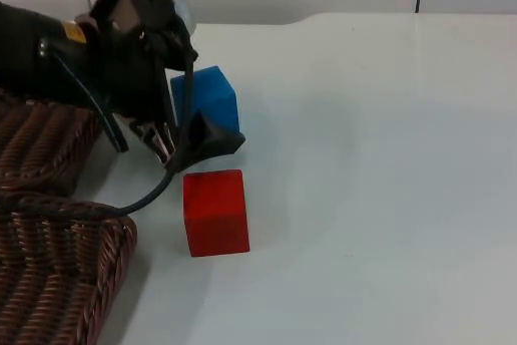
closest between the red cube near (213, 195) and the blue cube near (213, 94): The red cube.
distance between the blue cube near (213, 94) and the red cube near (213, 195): 0.126 m.
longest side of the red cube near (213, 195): 0.065 m.
